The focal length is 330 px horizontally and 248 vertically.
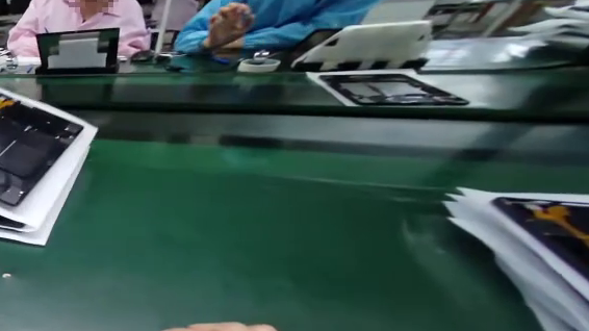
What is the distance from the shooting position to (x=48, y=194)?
33.0 centimetres

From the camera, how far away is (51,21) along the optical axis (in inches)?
46.46

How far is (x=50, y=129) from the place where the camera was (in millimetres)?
421

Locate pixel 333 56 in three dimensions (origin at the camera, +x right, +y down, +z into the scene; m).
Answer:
(0.082, -0.342, 1.151)

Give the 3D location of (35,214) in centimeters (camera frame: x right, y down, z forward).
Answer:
(-21.2, 5.8, 30.3)

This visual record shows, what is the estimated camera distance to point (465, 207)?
1.813 feet

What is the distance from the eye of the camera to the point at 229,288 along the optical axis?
0.340 meters

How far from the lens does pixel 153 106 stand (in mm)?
1172

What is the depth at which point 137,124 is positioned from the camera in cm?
161.6

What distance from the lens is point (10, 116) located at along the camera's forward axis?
0.388 m

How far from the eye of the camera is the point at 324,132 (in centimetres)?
158.6
